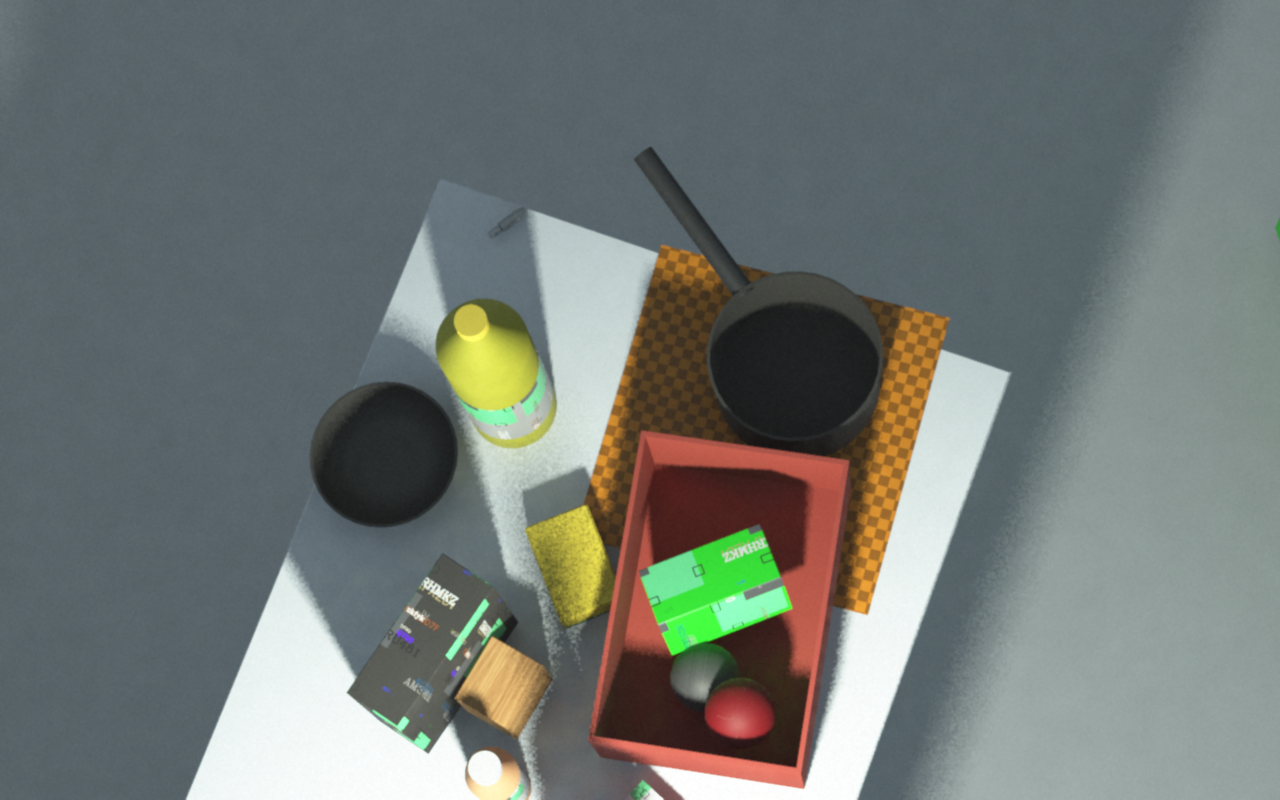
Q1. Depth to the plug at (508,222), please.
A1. It's about 2.97 m away.

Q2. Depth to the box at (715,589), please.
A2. It's about 2.76 m away.

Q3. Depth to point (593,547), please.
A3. It's about 2.85 m away.

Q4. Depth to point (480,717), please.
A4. It's about 2.84 m away.

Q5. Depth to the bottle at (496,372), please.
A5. It's about 2.69 m away.

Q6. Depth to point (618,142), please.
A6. It's about 3.91 m away.

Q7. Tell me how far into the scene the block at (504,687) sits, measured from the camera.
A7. Maybe 2.78 m.

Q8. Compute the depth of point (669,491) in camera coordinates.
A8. I'd say 2.90 m.

